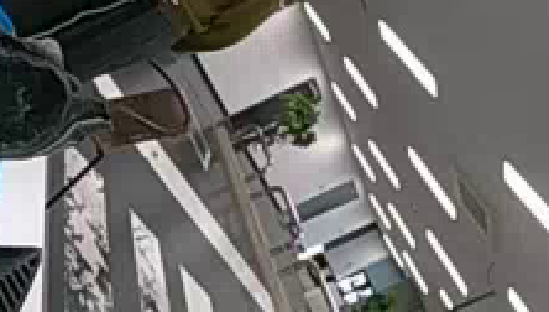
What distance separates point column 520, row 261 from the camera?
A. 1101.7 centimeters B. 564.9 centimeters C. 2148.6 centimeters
B
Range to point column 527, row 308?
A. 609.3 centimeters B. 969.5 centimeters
A
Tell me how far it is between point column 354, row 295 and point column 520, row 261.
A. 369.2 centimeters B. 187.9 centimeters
A
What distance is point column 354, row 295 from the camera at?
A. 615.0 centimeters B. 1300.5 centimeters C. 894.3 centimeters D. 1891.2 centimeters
C
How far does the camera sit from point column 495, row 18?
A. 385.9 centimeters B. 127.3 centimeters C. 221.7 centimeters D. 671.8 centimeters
A
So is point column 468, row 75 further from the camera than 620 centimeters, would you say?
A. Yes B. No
B
